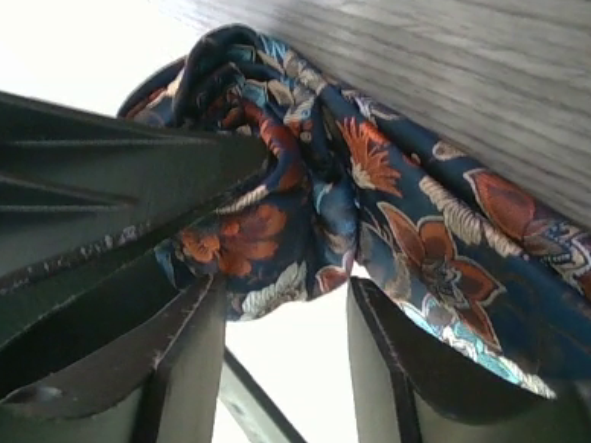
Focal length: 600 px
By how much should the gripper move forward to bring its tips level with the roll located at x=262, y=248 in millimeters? 7 millimetres.
